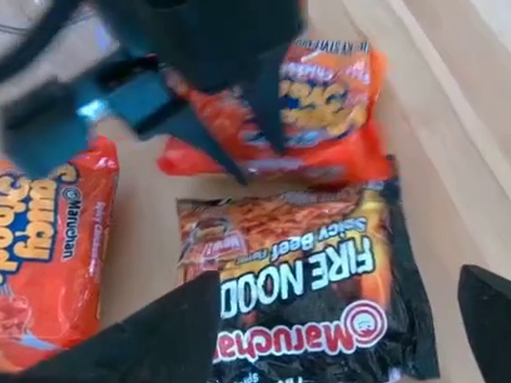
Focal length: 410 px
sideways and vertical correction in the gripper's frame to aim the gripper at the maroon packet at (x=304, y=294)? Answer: 0.6 centimeters left / 4.7 centimeters down
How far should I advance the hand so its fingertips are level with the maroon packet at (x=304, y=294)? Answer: 8.2 centimeters
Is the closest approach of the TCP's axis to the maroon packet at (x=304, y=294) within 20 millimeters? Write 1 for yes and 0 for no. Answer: 0
